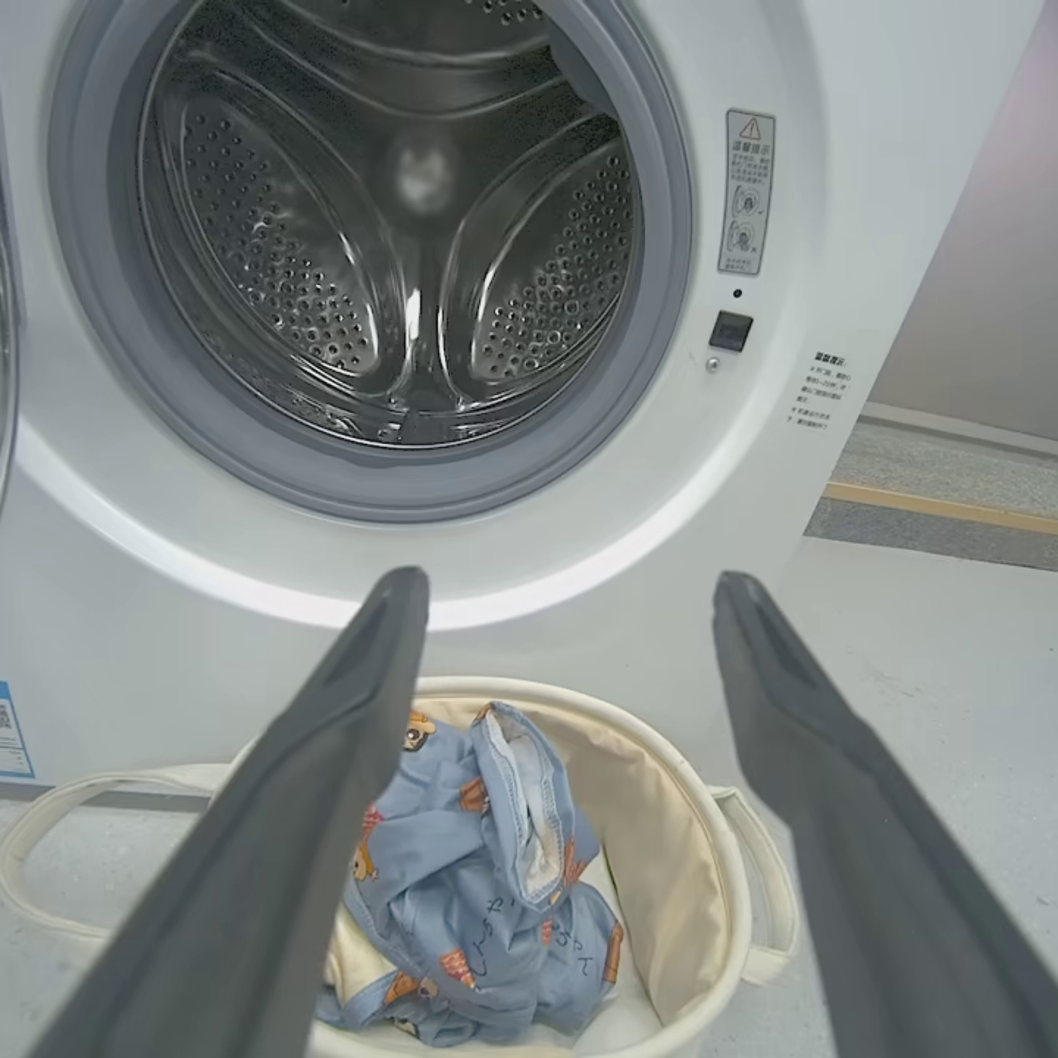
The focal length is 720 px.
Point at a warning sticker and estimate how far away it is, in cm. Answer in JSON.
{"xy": [750, 127], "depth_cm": 36.1}
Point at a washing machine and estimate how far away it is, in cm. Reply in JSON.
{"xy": [312, 291], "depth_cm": 70.4}
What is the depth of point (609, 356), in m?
0.429
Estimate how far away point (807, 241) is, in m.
0.389
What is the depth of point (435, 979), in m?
0.380
